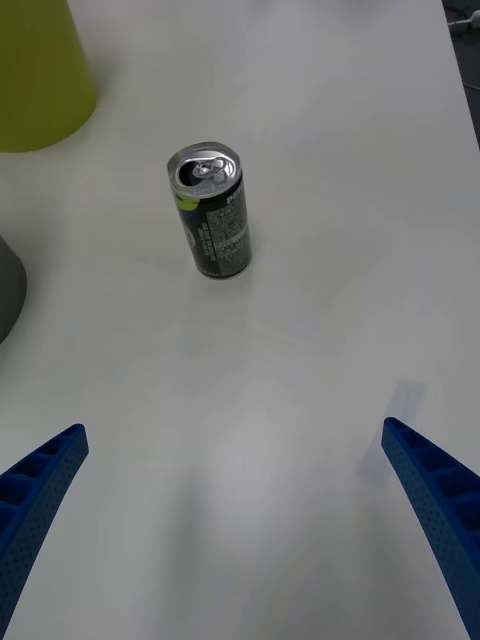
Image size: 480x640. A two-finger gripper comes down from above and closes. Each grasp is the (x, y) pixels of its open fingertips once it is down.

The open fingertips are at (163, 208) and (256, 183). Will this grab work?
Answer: Yes

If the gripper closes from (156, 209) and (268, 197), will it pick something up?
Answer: Yes

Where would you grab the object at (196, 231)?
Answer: [[163, 210], [258, 189]]

